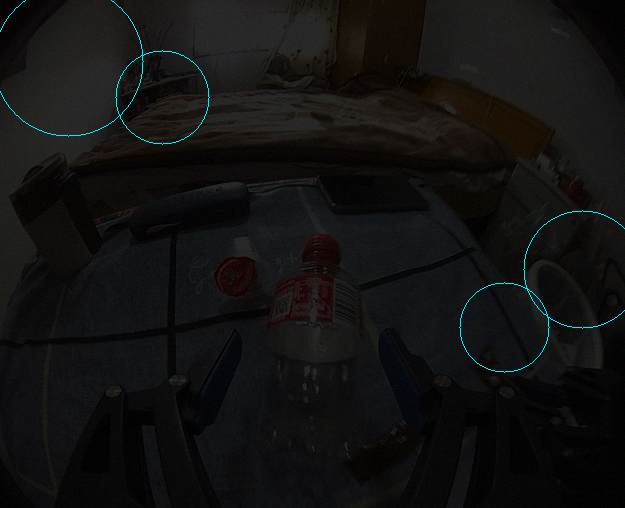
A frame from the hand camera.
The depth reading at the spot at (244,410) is 5 in.
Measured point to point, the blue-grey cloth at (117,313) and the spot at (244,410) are 6 in apart.
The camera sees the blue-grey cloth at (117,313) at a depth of 6 in.
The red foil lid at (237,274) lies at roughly 7 in from the camera.
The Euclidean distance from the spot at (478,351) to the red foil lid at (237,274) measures 9 in.
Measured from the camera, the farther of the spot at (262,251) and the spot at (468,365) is the spot at (262,251).
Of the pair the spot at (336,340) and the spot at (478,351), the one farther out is the spot at (478,351).
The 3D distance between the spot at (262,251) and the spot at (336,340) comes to 6 in.
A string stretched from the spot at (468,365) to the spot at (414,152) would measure 29 in.
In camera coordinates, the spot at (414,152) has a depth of 27 in.
